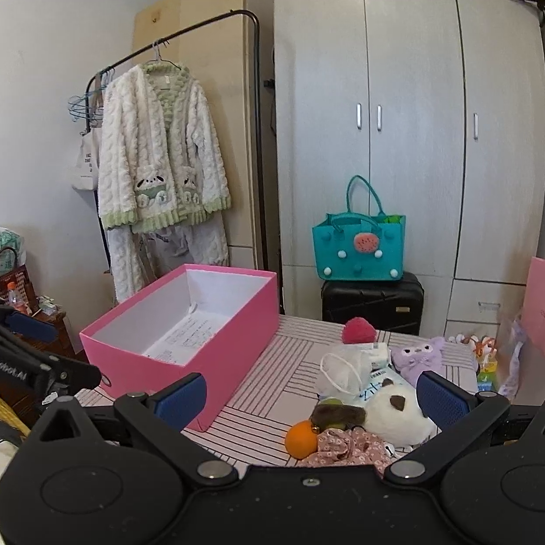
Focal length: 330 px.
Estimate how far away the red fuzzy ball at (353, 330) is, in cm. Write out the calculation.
Physical size ≈ 5.6 cm
Endpoints: (342, 331), (375, 329)
Size in the image = √((375 − 342)² + (331 − 329)²) = 33 px
Depth = focal length × physical size / size in the image = 330 × 5.6 / 33 = 56.0 cm
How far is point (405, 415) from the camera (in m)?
0.332
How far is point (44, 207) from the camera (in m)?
1.086
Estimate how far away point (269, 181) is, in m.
1.354
